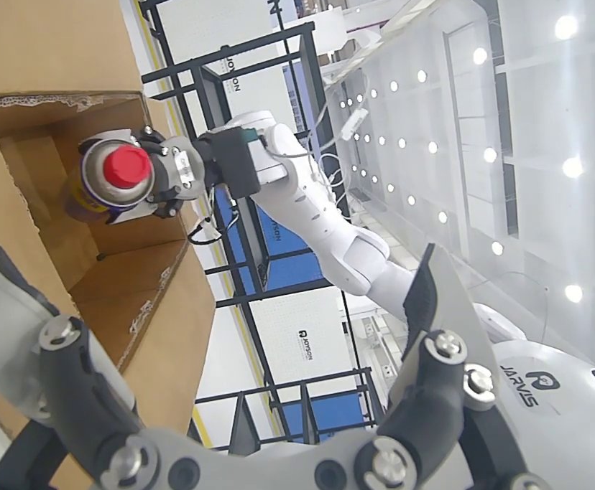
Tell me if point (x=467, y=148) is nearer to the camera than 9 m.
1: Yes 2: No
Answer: 1
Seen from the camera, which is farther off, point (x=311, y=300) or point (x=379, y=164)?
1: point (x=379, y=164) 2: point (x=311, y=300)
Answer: 1
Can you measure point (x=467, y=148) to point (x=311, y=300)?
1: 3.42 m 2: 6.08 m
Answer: 1
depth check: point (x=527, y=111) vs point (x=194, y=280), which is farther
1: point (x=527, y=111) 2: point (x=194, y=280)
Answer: 1
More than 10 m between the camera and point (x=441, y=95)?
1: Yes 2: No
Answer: 2
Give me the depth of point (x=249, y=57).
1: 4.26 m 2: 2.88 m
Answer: 2
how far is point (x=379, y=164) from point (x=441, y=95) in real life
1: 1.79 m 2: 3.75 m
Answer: 1
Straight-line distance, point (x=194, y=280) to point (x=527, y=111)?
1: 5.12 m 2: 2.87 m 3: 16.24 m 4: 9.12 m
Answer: 1
